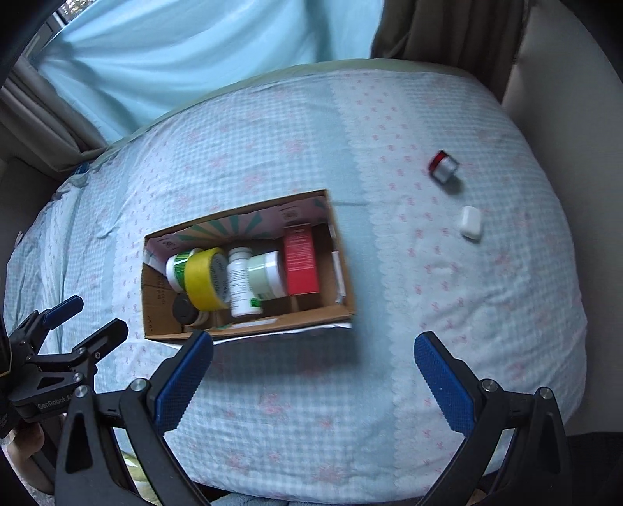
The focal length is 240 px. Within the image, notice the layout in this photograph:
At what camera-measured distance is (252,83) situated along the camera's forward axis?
20.08 inches

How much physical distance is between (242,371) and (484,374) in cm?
39.7

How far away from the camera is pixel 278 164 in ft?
1.40

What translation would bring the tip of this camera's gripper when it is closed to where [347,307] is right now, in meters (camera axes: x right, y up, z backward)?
(0.038, -0.010, -0.136)

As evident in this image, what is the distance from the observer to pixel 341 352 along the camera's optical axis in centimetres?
33.6

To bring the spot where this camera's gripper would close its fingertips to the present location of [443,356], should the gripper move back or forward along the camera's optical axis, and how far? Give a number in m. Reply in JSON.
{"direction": "back", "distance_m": 0.044}

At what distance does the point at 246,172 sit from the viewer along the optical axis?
1.426 ft

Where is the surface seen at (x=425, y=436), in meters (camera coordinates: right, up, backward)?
(0.176, -0.268, -0.273)

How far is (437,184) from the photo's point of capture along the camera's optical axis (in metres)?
0.37

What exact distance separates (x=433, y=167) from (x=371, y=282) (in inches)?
9.15

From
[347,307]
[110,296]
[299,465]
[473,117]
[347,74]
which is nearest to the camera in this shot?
[347,307]

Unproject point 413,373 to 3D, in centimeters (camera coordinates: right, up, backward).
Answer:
(15.1, -16.2, -31.0)

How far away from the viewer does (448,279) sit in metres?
0.34

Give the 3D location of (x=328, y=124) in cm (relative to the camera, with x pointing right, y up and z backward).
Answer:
(3.2, 29.4, -43.5)

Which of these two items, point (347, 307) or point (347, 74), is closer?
point (347, 307)

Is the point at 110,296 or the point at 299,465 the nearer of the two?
the point at 299,465

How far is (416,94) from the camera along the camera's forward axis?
0.43 metres

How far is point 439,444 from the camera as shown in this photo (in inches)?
10.35

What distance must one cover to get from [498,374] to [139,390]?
44.8 centimetres

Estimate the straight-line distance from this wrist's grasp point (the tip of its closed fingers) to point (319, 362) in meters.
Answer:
0.23

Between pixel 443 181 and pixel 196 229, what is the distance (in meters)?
0.42

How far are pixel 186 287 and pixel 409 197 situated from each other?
1.253ft

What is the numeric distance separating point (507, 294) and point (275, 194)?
0.45 metres

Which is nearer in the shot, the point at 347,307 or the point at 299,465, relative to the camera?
the point at 347,307

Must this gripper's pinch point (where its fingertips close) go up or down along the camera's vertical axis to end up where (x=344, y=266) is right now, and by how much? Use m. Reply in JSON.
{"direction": "up", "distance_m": 0.036}

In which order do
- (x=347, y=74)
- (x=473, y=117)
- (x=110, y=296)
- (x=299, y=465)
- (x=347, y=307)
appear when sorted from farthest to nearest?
1. (x=347, y=74)
2. (x=110, y=296)
3. (x=473, y=117)
4. (x=299, y=465)
5. (x=347, y=307)

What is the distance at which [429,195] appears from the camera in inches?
14.60
